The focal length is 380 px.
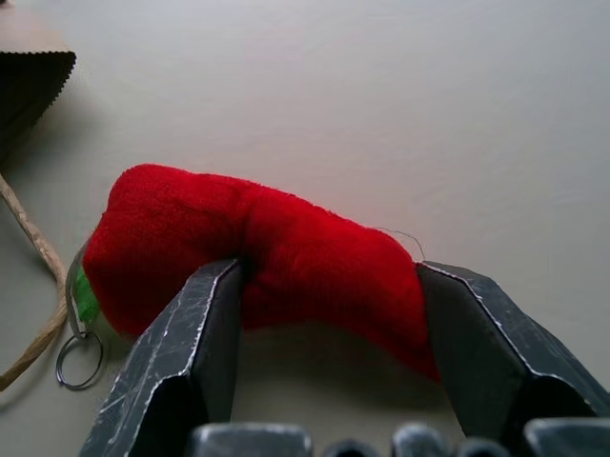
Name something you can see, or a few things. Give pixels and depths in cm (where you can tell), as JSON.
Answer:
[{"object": "red chili toy", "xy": [256, 262], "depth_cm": 9.5}, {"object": "small metal ring", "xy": [77, 360]}]

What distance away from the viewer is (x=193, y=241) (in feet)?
0.311

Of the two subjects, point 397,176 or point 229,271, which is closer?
point 229,271

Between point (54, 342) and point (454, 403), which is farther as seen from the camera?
point (54, 342)

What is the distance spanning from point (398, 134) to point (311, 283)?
0.224 feet

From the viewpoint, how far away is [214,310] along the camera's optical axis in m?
0.070

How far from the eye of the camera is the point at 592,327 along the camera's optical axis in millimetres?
93

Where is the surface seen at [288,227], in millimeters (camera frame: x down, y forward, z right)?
(0, 94, -3)

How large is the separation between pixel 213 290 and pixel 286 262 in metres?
0.021

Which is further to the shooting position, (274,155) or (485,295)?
(274,155)

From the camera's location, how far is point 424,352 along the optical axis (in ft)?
0.292

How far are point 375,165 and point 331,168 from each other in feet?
0.048

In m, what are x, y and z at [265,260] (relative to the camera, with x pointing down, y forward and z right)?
(0.008, 0.094, -0.009)

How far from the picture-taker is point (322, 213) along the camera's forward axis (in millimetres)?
98

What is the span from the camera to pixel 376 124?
0.434ft

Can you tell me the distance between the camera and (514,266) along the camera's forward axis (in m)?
0.104

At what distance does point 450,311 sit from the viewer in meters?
0.081
